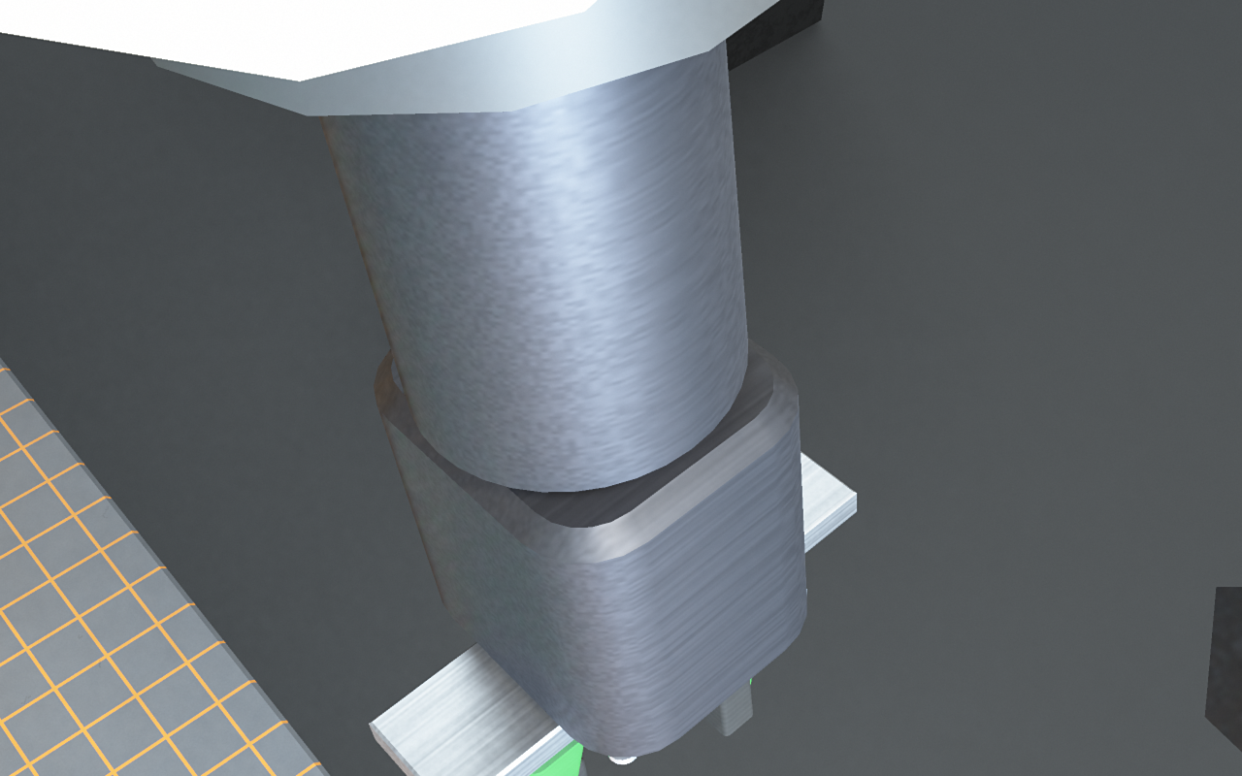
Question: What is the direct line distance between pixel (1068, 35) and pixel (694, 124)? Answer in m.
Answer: Roughly 2.22 m.

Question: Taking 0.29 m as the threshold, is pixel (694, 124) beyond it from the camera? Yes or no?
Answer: no

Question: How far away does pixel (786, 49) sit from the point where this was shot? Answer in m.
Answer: The camera is 2.21 m from pixel (786, 49).

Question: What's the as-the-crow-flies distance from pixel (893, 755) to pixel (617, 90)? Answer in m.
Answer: Approximately 1.47 m.

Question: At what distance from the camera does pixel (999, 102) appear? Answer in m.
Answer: That's 2.16 m.

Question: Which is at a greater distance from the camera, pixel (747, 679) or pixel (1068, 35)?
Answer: The more distant is pixel (1068, 35).

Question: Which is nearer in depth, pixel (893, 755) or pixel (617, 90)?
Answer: I'd say pixel (617, 90).

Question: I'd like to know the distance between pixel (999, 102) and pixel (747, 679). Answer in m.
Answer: Straight line: 2.02 m.

